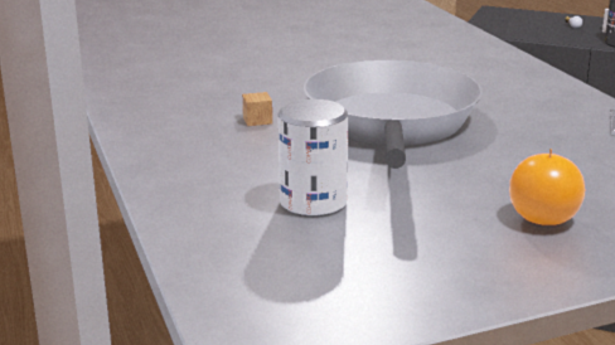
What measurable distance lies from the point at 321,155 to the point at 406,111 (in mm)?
337

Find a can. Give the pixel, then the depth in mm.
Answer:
[313, 158], 962 mm

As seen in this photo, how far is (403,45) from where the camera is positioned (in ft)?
5.136

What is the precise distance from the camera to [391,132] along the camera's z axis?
3.462 ft

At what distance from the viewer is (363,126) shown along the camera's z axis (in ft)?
3.786

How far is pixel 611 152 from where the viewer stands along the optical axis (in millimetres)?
1145

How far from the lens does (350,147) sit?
1.166 metres

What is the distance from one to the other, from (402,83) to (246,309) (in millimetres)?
595

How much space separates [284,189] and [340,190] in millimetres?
61

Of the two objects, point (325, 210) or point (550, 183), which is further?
point (325, 210)

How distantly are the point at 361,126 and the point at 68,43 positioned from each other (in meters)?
0.621

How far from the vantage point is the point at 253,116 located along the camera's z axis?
123.0 centimetres

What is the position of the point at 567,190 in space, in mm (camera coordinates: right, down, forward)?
(265, 19, 931)

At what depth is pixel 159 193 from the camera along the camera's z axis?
1.052 metres

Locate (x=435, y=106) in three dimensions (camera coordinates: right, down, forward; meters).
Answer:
(0.179, -0.092, 1.288)

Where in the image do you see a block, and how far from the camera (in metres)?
[257,108], 1.227 metres

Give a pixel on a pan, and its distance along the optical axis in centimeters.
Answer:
[397, 100], 131.1 centimeters

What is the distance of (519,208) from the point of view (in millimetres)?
957

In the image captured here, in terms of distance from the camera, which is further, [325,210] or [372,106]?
[372,106]
